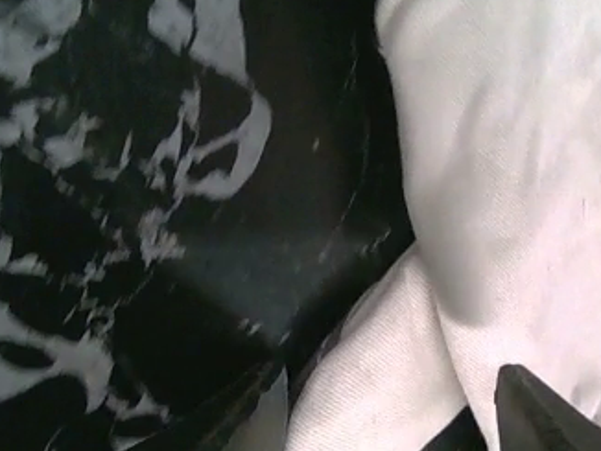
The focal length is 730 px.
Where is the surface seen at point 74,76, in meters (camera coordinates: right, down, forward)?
(-0.034, -0.022, 0.117)

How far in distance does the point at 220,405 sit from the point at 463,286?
0.065m

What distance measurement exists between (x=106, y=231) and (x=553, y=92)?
10.1cm

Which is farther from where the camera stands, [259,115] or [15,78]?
[259,115]

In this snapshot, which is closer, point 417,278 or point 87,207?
point 87,207

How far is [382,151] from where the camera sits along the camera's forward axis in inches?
6.09

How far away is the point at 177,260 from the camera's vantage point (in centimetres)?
13.4

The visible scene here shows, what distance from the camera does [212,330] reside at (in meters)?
0.141

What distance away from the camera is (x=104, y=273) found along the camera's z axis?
0.417 ft

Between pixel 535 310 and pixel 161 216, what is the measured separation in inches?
3.78

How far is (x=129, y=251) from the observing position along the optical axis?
0.422 ft

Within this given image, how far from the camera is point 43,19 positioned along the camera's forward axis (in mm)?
113

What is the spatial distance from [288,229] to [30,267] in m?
0.048

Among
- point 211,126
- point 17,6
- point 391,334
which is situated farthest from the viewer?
point 391,334

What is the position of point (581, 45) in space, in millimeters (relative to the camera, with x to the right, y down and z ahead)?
(65, -42, 163)

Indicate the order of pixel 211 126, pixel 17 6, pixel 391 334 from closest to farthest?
pixel 17 6 → pixel 211 126 → pixel 391 334

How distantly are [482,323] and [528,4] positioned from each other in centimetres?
6.9

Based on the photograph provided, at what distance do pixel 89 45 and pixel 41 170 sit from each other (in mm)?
21

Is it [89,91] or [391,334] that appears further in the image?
[391,334]

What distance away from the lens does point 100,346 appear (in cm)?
13.0

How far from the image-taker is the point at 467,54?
0.467 feet

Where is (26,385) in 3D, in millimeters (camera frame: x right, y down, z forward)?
(-45, 27, 124)

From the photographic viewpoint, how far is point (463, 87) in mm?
144
